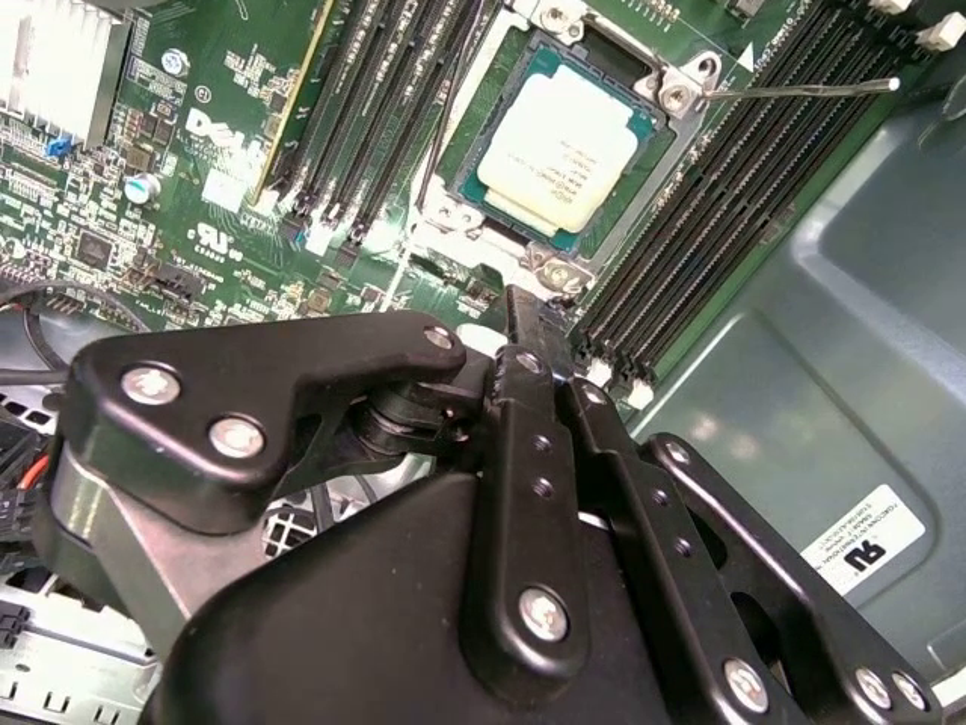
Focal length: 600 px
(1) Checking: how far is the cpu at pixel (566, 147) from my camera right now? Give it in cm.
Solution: 19.5 centimetres
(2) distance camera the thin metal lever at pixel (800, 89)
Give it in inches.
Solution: 5.9 inches
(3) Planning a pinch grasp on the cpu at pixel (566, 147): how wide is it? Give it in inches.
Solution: 1.7 inches
